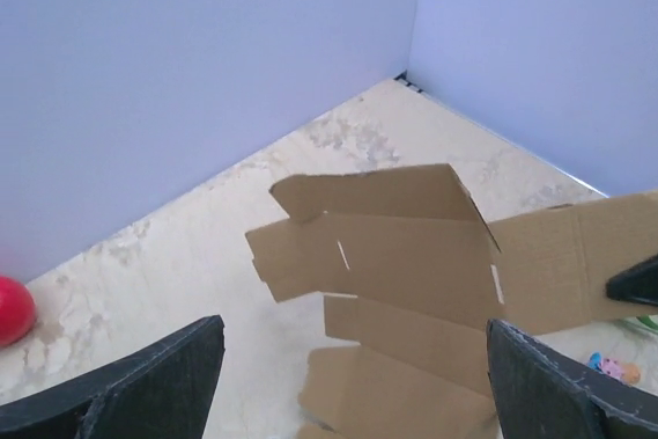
How far away from the fingertips is the cardboard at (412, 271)? -> approx. 19.4 cm
